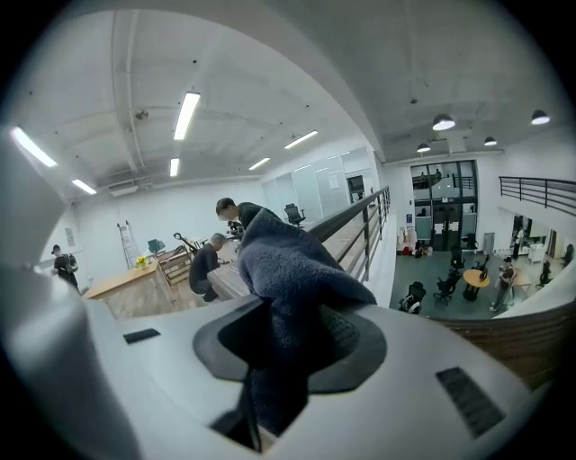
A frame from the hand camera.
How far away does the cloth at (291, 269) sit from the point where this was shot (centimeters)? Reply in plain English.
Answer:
The estimated depth of the cloth at (291, 269) from the camera is 9.2 cm.
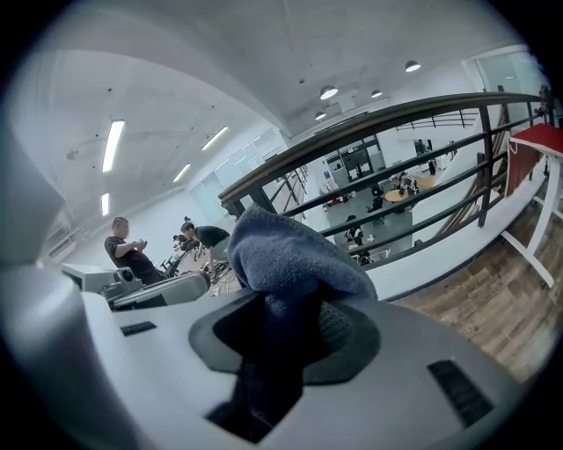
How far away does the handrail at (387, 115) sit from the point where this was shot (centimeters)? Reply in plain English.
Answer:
The estimated depth of the handrail at (387, 115) from the camera is 36.7 cm.
